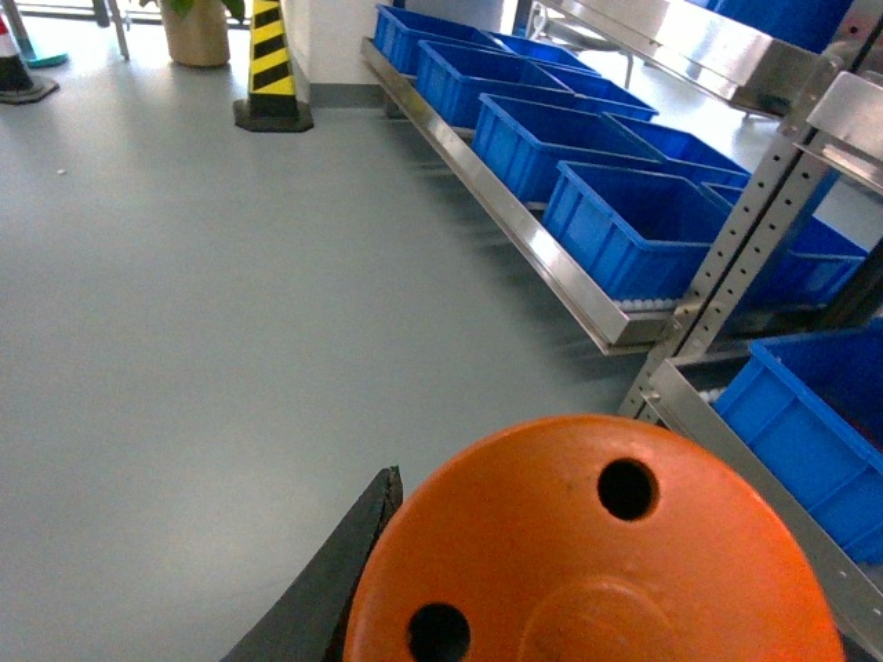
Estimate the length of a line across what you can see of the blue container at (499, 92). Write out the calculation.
Actual size ≈ 56.2 cm
Edges: (416, 79), (567, 104)
Size in pixels = sqrt((567 - 416)^2 + (104 - 79)^2) = 153 px
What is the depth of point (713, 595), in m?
0.07
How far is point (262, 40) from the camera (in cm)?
227.0
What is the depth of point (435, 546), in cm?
7.6
